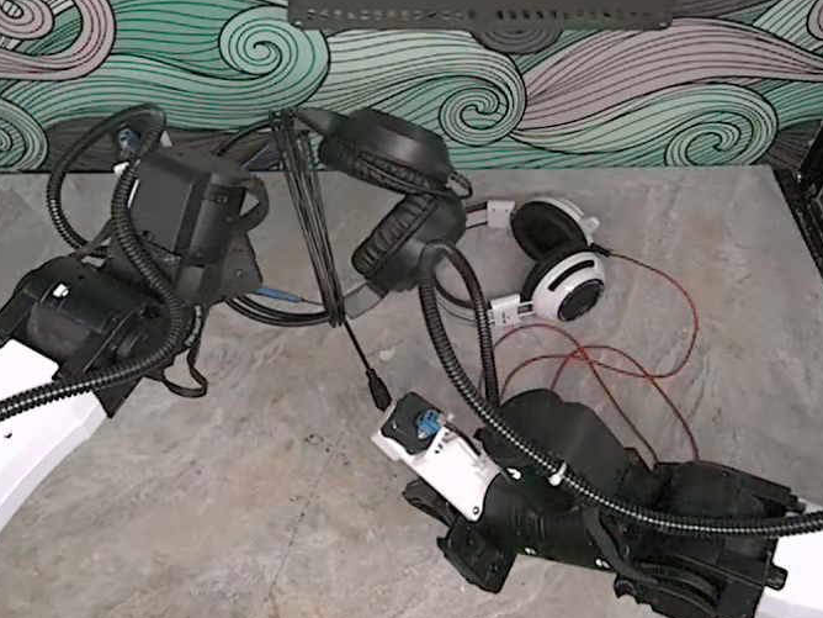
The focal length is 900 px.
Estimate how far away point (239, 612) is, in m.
0.863
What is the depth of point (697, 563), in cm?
48.8
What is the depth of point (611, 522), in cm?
52.1
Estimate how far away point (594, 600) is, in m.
0.874
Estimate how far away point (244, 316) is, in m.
0.728
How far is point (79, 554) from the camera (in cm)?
90.1
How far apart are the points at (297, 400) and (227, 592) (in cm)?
22.8
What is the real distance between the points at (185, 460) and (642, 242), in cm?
64.9
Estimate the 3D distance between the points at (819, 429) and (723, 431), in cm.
10.8
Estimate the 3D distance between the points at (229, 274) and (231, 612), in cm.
38.7
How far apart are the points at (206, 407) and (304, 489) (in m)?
0.155
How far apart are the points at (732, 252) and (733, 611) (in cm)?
75.8
